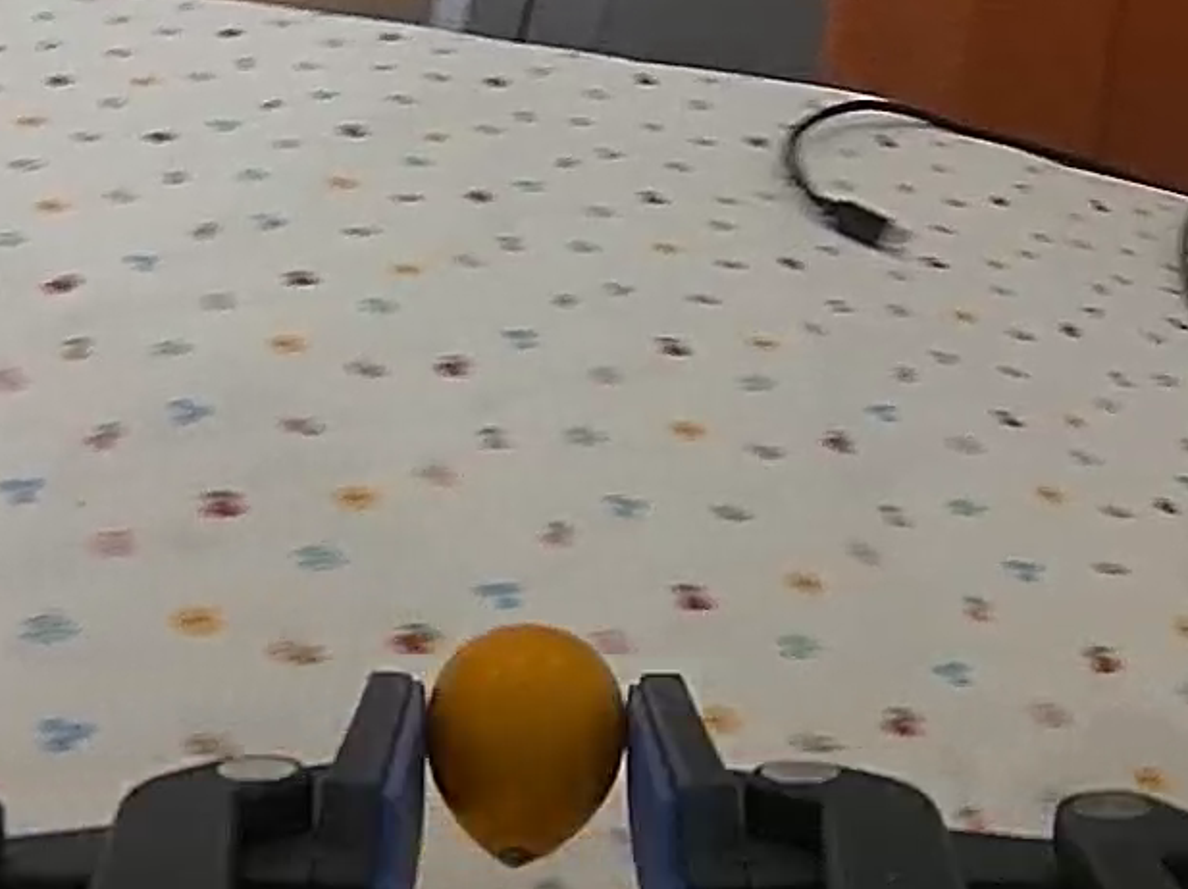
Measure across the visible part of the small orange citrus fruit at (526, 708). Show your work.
Actual span ≈ 2.6 cm
Edges: (526, 624), (526, 864)
Apparent span = 864 - 624 = 240 px
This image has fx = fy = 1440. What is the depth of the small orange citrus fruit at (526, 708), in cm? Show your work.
Depth = focal length * actual span / apparent span = 1440 * 2.6 / 240 = 15.6 cm
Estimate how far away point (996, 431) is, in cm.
34.5
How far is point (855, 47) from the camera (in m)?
0.55
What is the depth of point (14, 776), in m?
0.20
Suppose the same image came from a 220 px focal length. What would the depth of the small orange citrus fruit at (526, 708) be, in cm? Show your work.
Depth = focal length * actual span / apparent span = 220 * 2.6 / 240 = 2.4 cm
